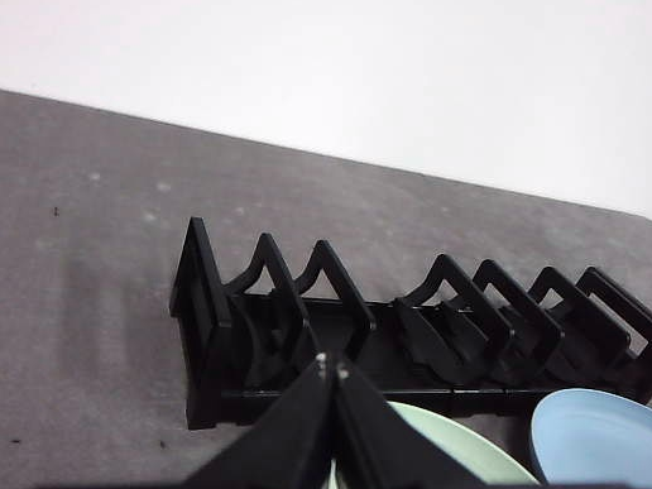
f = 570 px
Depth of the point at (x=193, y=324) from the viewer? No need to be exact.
37cm.
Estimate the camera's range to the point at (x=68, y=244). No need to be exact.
45cm.
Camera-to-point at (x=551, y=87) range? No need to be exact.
89cm.
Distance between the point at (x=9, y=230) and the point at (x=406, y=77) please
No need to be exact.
56cm.
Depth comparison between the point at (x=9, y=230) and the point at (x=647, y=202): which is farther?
The point at (x=647, y=202).
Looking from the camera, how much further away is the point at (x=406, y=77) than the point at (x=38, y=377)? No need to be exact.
49cm.
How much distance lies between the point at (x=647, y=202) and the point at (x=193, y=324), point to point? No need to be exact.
101cm.
